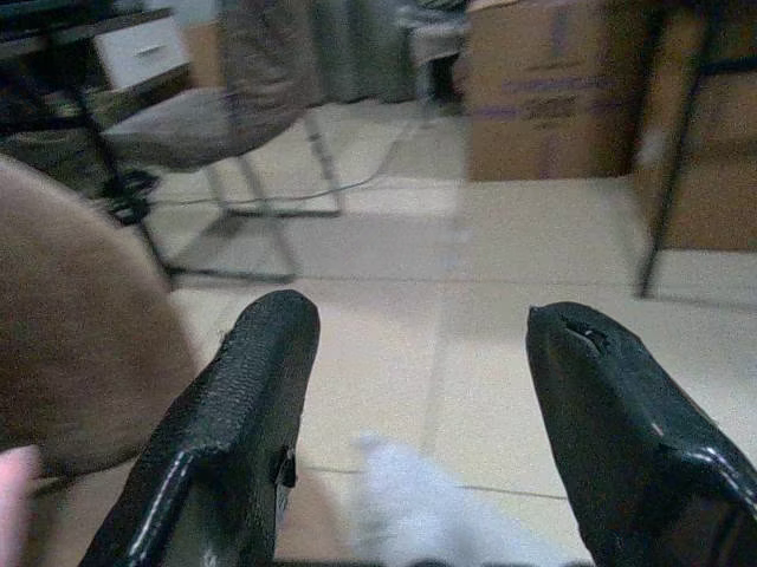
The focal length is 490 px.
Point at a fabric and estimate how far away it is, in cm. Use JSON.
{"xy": [96, 354], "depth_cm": 39.0}
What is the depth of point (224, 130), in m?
1.07
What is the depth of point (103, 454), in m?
0.42
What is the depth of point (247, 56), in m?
1.00
